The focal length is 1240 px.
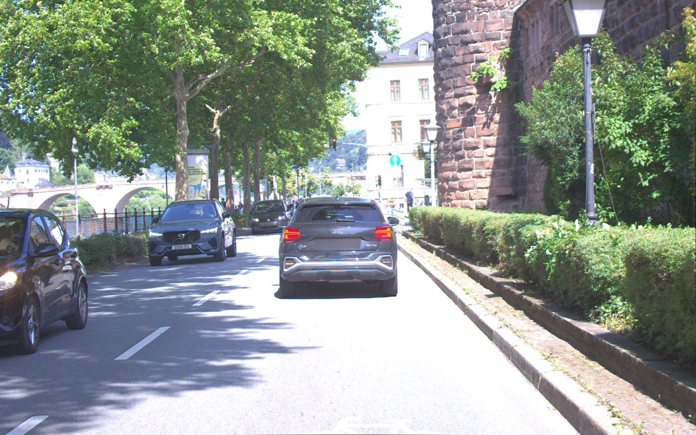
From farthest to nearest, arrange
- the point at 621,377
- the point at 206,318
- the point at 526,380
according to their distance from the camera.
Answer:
the point at 206,318 → the point at 526,380 → the point at 621,377

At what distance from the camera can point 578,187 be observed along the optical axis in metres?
33.5

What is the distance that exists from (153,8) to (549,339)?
3716 cm

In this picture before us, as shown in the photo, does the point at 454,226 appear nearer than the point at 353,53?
Yes

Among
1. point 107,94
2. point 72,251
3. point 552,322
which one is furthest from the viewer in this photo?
point 107,94

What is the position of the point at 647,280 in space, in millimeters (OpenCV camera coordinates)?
(2213, 487, 9111)

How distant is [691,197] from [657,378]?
54.9 ft

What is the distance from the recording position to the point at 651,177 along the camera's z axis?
968 inches

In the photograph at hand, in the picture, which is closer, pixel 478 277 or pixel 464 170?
pixel 478 277

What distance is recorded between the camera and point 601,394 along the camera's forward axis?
835 centimetres

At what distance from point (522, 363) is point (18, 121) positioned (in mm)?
47641

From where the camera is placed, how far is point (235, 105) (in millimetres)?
75349

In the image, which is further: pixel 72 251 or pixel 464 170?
pixel 464 170

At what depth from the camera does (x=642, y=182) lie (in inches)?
1122

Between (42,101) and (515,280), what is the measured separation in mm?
37838

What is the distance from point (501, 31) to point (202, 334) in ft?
127

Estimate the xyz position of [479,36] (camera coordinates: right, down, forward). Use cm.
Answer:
(552, -726, 5125)

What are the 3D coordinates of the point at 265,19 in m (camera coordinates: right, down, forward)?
(-3.10, -7.48, 48.19)

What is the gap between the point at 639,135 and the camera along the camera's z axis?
962 inches

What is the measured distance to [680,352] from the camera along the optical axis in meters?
8.40

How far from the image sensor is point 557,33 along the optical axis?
45.1m

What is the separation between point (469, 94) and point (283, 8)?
8.75 metres

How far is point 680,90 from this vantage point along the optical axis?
81.8 ft
